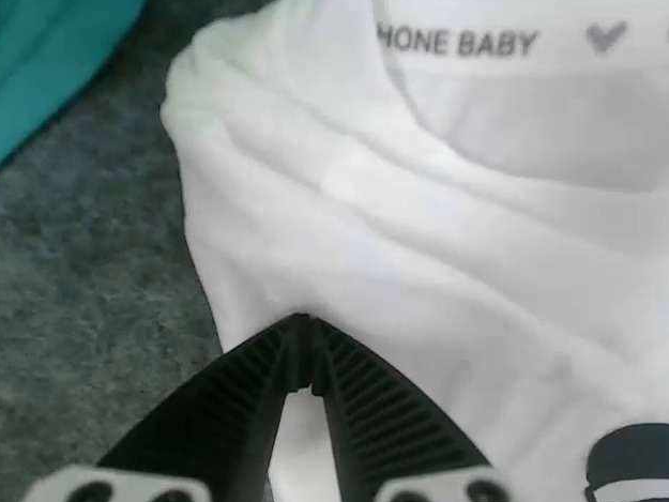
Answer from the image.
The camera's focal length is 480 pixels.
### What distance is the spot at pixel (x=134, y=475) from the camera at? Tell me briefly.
Estimated at 74 mm.

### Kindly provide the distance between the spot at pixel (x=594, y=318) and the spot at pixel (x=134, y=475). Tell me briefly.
The distance is about 112 mm.

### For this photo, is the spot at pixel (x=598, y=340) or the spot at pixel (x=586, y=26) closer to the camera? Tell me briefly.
The closer one is the spot at pixel (x=586, y=26).

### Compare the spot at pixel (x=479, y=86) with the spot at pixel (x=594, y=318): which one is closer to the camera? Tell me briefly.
Going with the spot at pixel (x=479, y=86).

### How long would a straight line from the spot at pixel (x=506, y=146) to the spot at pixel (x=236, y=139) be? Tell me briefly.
I get 60 mm.

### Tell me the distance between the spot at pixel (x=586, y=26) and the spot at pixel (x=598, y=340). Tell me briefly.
I get 79 mm.

